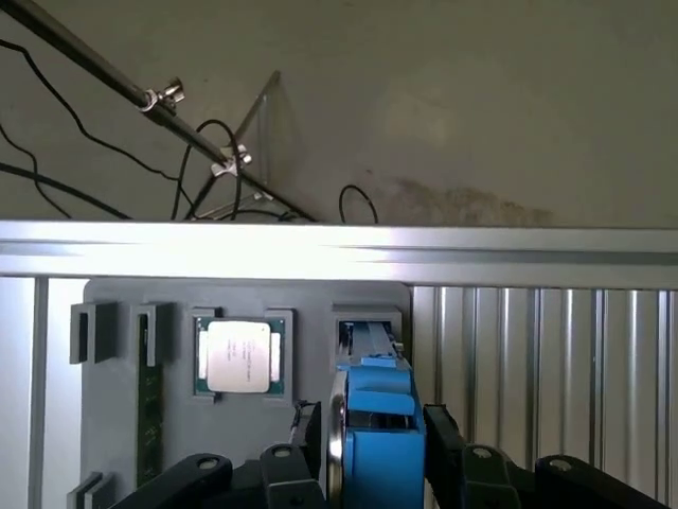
Measured from the camera, the square silver CPU chip is 24.6 cm away.
The estimated width of the square silver CPU chip is 3.8 cm.
